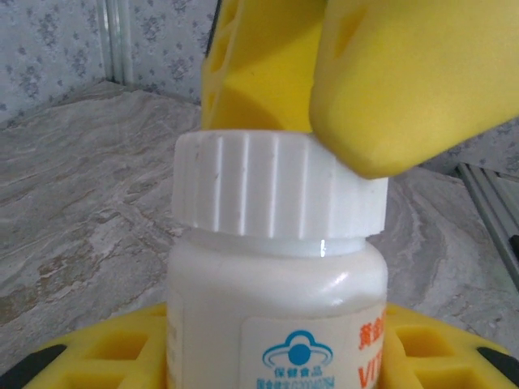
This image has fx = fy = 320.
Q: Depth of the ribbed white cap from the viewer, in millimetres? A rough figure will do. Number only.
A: 46
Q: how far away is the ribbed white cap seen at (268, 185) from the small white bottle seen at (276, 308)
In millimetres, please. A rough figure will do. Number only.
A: 18
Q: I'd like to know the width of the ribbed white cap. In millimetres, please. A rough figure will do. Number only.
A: 15
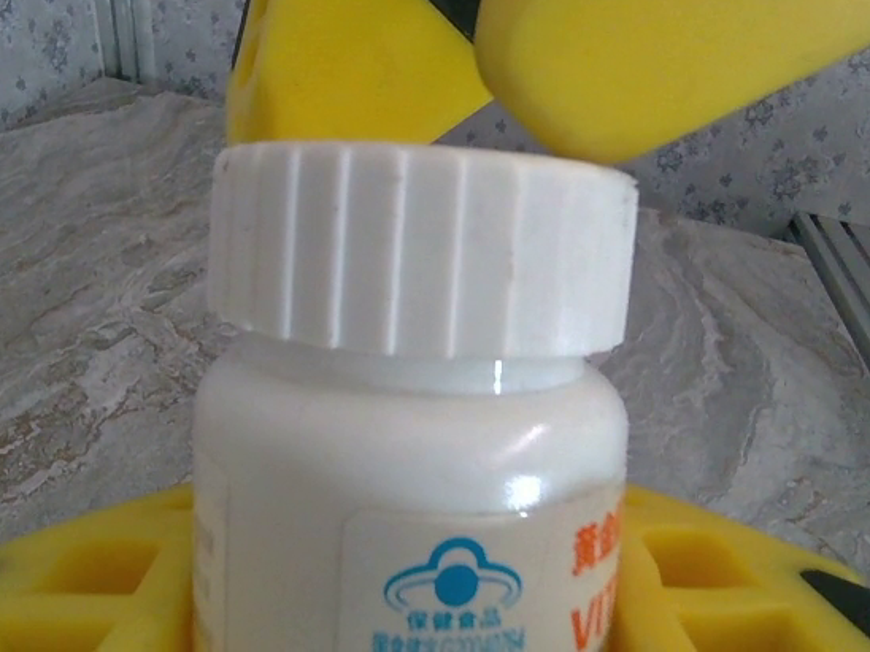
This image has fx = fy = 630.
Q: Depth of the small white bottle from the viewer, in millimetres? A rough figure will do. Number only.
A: 45
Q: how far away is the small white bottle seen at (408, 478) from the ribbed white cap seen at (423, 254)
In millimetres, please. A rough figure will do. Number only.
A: 16
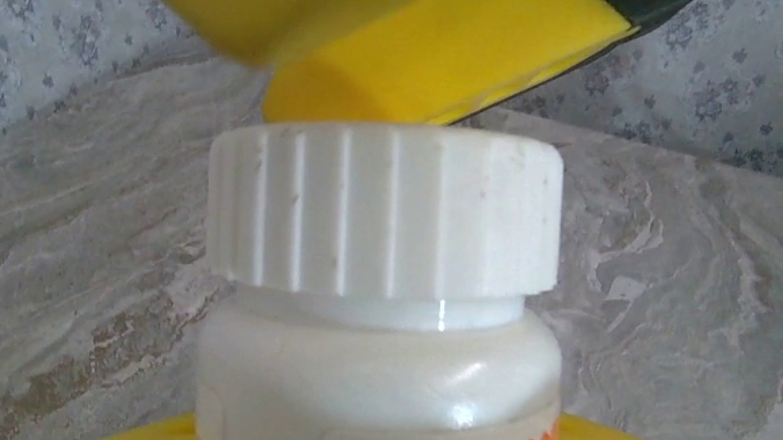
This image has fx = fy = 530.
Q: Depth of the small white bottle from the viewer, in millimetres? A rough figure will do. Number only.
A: 45
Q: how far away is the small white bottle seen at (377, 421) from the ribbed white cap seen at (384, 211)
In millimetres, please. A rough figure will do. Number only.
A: 18
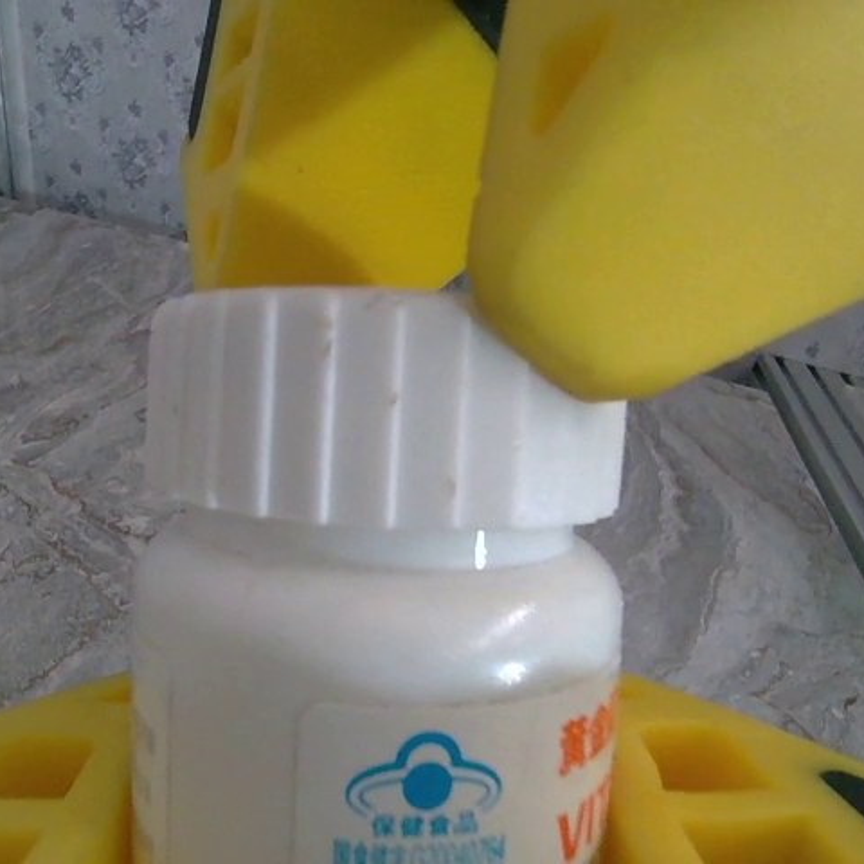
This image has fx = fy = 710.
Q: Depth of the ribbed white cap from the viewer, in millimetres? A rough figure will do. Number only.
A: 45
